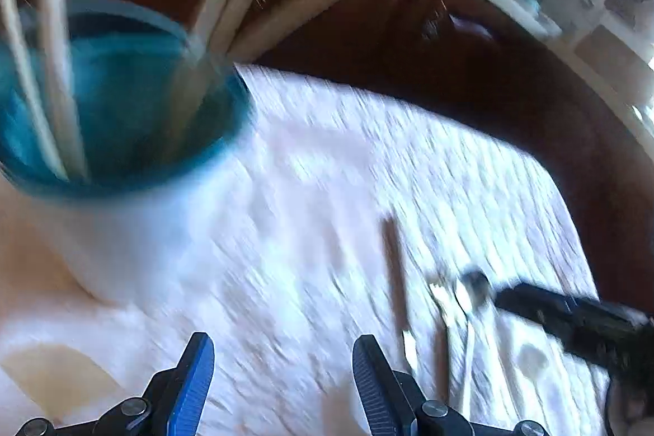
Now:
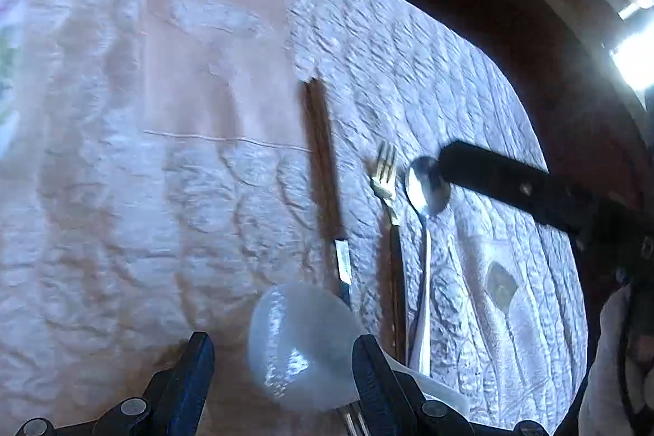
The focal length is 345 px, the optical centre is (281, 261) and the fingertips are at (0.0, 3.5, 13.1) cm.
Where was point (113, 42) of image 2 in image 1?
[253, 193]
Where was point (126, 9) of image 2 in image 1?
[258, 163]
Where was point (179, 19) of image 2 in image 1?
[295, 171]
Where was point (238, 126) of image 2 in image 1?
[341, 255]
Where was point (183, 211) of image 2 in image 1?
[310, 316]
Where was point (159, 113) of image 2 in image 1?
[290, 248]
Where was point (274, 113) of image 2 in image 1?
[363, 244]
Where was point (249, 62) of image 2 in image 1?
[344, 203]
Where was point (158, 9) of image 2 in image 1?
[280, 163]
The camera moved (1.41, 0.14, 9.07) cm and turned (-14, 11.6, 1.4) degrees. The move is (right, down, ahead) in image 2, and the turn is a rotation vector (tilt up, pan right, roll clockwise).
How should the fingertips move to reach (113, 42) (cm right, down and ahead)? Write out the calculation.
Match in image 1: (253, 193)
Lens distortion: too large to triangulate
Estimated depth ≈ 14.2 cm
Right of the camera ≈ -9.1 cm
Down from the camera ≈ -11.9 cm
From the fingertips = (right, down, depth) - fingertips = (-9.1, -11.9, 14.2) - (0.0, 3.5, 13.1) = (-9.1, -15.4, 1.1) cm
If I closed now, would that point be between the fingertips? no
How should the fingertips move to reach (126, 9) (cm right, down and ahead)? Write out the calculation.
Match in image 1: (258, 163)
Lens distortion: too large to triangulate
Estimated depth ≈ 14.6 cm
Right of the camera ≈ -9.1 cm
Down from the camera ≈ -14.8 cm
From the fingertips = (right, down, depth) - fingertips = (-9.1, -14.8, 14.6) - (0.0, 3.5, 13.1) = (-9.1, -18.3, 1.5) cm
If I closed now, would that point be between the fingertips? no
